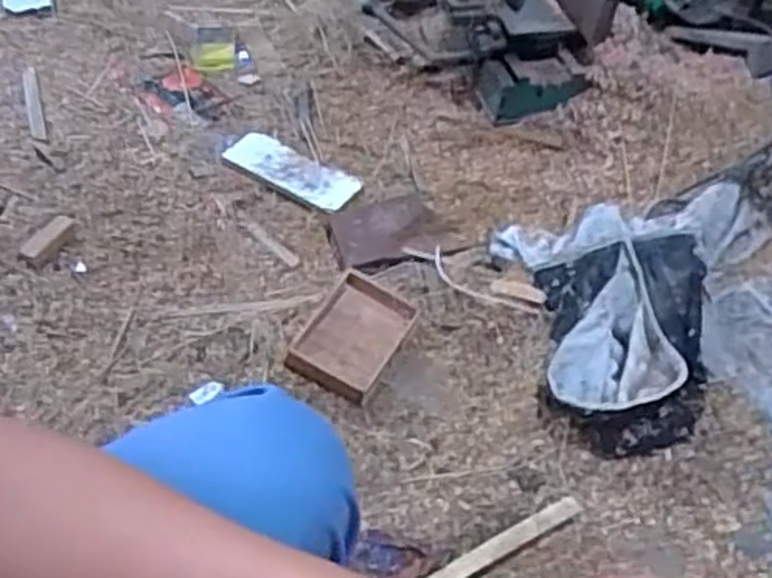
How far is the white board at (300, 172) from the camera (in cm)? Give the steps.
Edges: (230, 144), (350, 202)
Physical size ≈ 20.6 cm
Size in the image = sqrt((350 - 230)^2 + (202 - 144)^2) = 133 px
Focal length ≈ 870 px
Depth = focal length * physical size / size in the image = 870 * 20.6 / 133 = 134.8 cm
